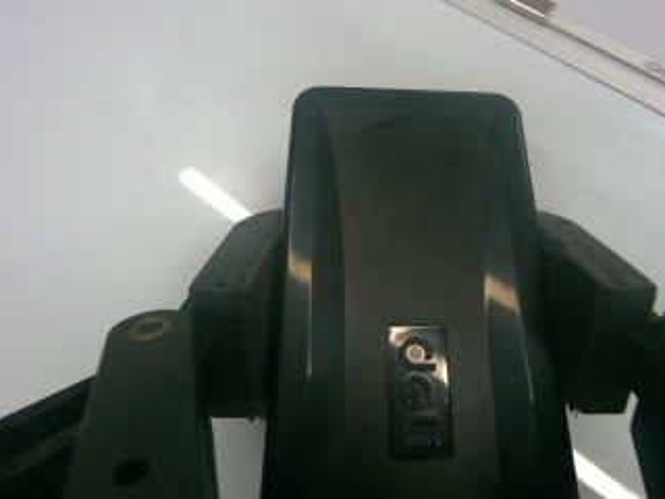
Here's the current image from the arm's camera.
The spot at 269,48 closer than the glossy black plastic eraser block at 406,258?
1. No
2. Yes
1
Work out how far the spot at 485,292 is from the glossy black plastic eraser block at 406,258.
0.015 metres
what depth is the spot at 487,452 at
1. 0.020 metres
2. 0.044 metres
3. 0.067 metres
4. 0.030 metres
3
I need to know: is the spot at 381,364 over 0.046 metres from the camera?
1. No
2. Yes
2
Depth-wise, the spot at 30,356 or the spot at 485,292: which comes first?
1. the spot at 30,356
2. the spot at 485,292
2
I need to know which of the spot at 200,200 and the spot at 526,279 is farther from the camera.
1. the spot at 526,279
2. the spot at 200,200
2
